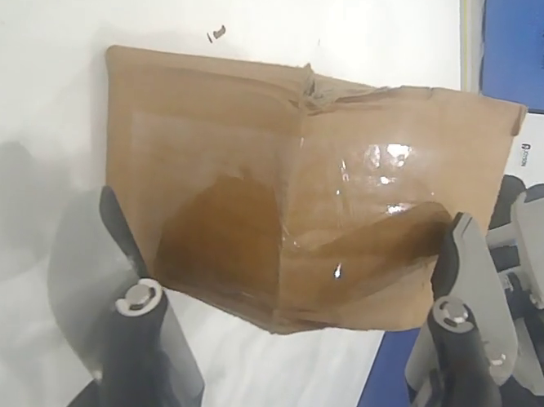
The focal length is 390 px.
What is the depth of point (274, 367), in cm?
29.9
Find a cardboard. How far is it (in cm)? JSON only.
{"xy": [296, 199], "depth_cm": 10.3}
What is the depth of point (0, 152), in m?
0.111
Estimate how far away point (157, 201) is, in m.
0.124
